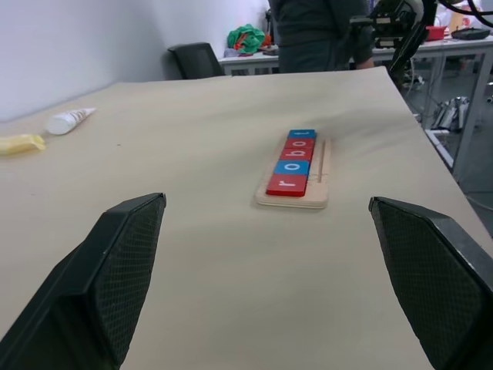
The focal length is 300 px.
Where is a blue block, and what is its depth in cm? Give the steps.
Pixel: (285, 167)
Opposite edges: (276, 166), (309, 168)
Span in pixels = sqrt((309 - 276)**2 + (168 - 166)**2) = 33 px
Actual span ~ 2.8 cm
Depth = focal length * actual span / span in pixels = 300 * 2.8 / 33 = 25.5 cm
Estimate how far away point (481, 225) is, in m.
0.173
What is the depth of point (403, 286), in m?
0.083
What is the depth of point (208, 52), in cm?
125.5
